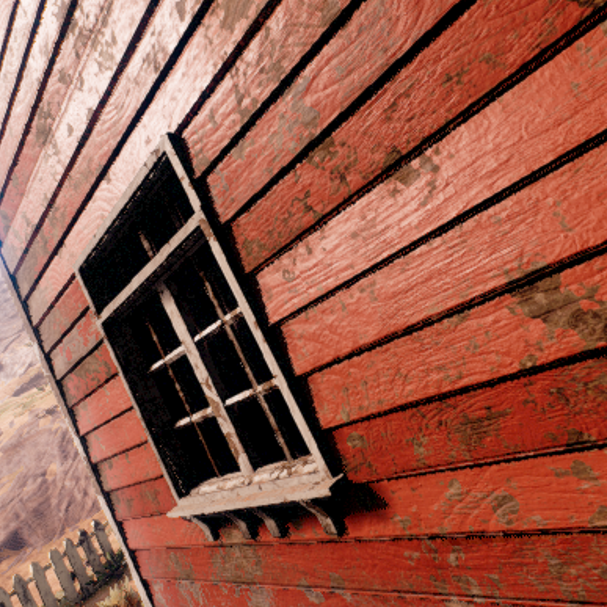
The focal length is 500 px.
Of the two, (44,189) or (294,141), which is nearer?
(294,141)

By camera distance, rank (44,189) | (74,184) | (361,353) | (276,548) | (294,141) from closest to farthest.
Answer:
(294,141) → (361,353) → (276,548) → (74,184) → (44,189)

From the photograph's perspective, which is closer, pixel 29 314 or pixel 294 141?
pixel 294 141

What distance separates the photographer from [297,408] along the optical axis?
195 centimetres

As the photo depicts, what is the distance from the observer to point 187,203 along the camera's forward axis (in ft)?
8.06

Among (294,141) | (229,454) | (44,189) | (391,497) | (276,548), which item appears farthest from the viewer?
(229,454)

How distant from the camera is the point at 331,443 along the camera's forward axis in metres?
1.95

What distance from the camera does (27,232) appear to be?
3.54 m

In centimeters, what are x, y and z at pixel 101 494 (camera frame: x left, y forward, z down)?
(139, 400, 131)

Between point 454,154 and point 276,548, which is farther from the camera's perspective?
point 276,548

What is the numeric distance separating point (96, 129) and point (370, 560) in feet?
7.37

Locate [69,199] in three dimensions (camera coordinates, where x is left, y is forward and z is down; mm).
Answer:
(1279, 2931, -598)

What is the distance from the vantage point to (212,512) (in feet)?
8.88

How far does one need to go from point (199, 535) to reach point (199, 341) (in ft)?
3.95

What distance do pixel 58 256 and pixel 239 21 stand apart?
2.26m

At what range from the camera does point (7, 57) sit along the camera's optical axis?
9.75ft

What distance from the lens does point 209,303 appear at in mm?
4896

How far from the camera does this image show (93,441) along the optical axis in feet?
12.7

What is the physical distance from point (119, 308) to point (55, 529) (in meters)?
14.3

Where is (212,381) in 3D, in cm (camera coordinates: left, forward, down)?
(41, 251, 35)

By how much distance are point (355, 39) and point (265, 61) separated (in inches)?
14.6

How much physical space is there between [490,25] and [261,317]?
1304mm

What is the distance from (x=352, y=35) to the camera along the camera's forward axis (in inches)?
50.9
